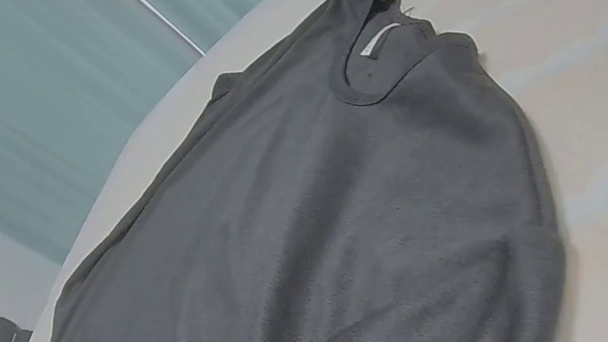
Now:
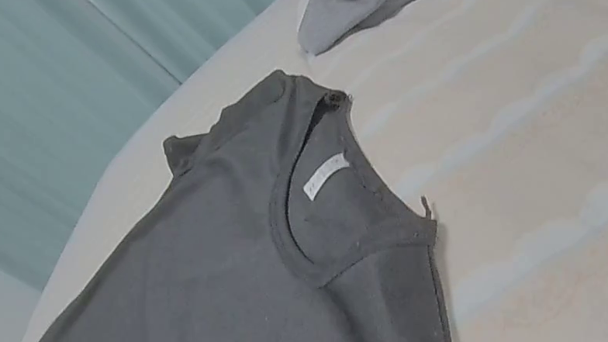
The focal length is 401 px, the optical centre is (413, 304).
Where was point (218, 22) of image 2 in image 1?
out of view
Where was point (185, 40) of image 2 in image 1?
[209, 11]
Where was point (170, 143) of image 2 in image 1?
[206, 88]
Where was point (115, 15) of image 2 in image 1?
out of view
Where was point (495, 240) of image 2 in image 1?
out of view
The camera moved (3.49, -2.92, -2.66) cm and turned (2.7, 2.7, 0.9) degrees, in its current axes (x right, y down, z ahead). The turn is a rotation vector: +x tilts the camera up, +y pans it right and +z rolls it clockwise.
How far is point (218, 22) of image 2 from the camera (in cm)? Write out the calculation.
In image 1: out of view, so can't triangulate
Depth ≈ 123.1 cm
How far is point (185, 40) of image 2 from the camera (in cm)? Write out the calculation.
In image 1: (209, 11)
Lens distortion: too large to triangulate
Depth ≈ 124.5 cm
